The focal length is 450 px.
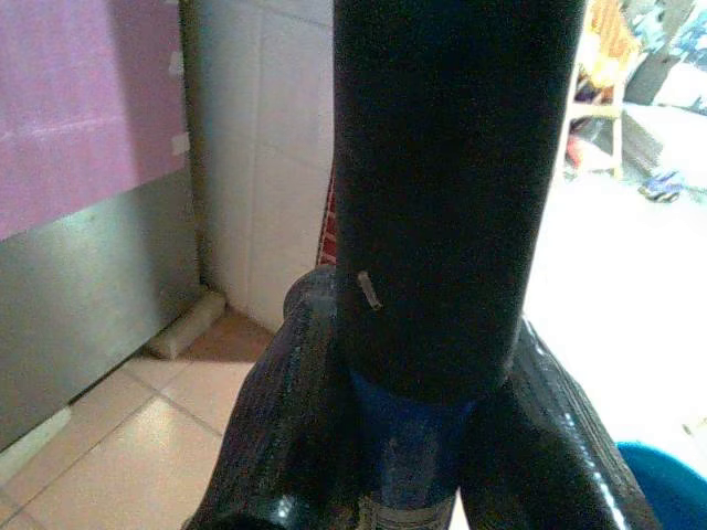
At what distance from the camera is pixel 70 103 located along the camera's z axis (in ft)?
2.013

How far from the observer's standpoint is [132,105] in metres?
0.703

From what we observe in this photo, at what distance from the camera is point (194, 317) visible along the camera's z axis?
1077 mm

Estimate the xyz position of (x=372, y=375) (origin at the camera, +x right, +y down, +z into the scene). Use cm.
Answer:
(0.3, 1.6, 6.1)

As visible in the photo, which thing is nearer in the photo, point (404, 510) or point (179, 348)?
point (404, 510)

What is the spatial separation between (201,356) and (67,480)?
1.114 ft

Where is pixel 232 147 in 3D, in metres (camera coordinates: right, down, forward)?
(-0.247, -0.232, 0.933)

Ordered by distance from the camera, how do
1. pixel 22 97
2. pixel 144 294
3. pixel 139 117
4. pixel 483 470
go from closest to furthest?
pixel 483 470 < pixel 22 97 < pixel 139 117 < pixel 144 294

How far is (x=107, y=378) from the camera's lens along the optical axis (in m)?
0.982

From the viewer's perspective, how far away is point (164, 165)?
2.643ft

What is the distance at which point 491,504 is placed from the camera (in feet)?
0.197

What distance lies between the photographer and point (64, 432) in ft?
2.895

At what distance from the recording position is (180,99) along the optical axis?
2.582 feet

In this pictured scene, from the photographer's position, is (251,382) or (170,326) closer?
(251,382)

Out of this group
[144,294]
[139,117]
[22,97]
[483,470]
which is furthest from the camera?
[144,294]

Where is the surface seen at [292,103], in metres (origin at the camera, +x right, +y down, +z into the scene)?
(-0.107, -0.278, 0.803)

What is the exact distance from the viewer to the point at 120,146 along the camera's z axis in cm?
71.3

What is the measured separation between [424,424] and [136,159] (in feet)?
2.631

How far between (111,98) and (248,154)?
291mm

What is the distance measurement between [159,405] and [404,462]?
3.346 feet

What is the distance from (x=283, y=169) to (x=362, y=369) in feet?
2.801

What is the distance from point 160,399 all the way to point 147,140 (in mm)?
545

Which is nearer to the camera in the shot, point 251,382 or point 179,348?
point 251,382
